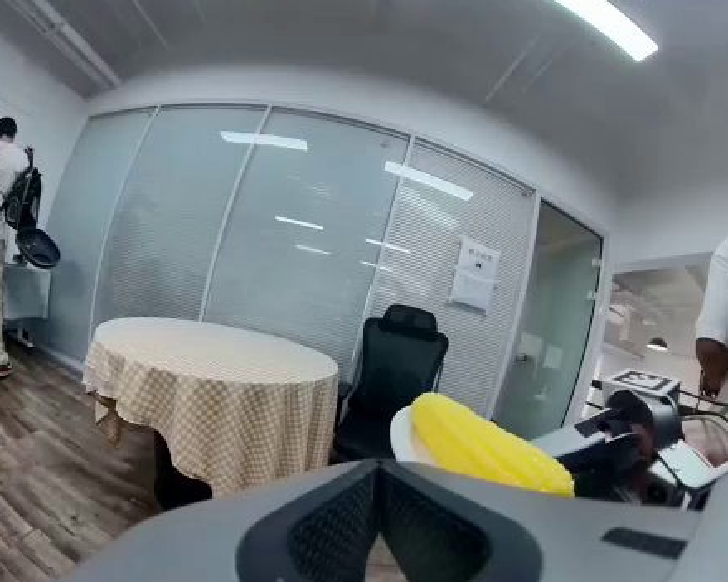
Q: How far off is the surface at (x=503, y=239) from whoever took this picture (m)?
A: 1.795 meters
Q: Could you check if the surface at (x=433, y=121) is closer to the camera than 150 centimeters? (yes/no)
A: No
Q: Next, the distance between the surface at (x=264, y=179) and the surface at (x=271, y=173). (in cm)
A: 6.6 centimeters
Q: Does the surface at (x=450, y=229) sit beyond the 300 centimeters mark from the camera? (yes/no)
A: No
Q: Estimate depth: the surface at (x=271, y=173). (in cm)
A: 168.2 centimeters
